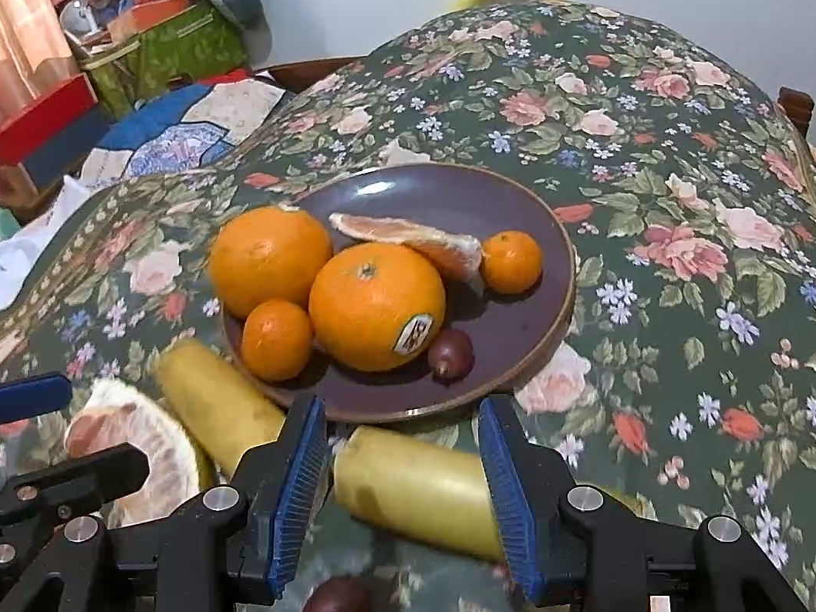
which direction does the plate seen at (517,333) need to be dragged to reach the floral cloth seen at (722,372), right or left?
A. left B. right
B
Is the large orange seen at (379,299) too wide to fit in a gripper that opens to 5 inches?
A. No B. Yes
A
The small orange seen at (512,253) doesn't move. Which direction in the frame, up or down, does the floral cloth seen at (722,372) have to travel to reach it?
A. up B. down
A
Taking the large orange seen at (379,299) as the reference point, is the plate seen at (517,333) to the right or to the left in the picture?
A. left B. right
B
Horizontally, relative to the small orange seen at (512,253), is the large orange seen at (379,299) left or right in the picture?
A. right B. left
B
